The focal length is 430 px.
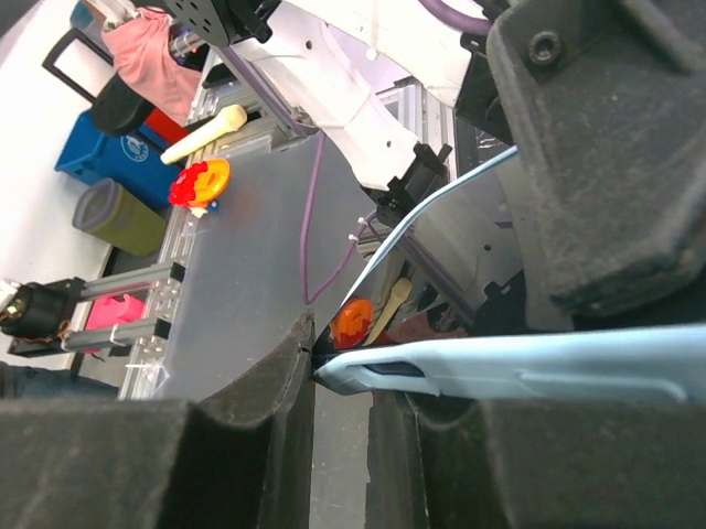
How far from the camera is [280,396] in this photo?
82 millimetres

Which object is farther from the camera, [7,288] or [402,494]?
[7,288]

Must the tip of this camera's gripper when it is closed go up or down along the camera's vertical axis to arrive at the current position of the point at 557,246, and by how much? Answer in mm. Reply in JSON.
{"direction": "up", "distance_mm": 22}

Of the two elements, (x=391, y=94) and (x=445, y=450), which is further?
(x=391, y=94)

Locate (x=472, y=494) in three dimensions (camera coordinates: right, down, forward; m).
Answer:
(0.013, 0.025, 0.048)

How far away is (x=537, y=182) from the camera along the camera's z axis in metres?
0.060

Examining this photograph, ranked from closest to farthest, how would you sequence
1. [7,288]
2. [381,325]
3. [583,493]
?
[583,493] < [381,325] < [7,288]

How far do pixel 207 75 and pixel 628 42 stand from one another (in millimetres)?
1080

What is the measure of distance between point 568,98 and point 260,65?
0.346 metres

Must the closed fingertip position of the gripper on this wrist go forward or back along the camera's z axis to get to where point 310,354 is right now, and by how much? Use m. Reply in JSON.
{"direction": "back", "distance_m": 0.037}

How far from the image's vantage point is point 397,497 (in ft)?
0.303

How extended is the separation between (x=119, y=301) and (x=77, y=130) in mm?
1835

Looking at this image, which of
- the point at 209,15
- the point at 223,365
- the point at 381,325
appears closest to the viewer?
the point at 381,325

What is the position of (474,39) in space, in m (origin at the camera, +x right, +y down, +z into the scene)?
(0.059, -0.112, 0.210)

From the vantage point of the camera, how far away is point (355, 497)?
47.3cm

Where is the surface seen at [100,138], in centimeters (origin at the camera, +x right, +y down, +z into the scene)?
(-119.2, -61.6, 201.9)

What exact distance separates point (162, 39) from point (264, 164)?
0.617 m

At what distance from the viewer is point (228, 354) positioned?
0.652 metres

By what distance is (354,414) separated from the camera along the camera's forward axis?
516 millimetres

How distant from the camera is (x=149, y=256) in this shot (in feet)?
7.487

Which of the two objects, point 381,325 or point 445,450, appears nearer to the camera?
point 445,450

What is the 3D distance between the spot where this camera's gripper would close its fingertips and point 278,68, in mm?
285

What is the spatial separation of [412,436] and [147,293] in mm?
849

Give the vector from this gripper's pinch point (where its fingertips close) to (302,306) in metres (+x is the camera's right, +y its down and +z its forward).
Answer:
(-0.072, 0.035, 0.477)

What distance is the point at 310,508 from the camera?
1.607 feet

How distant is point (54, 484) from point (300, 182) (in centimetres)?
74.1

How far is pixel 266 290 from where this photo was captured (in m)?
0.676
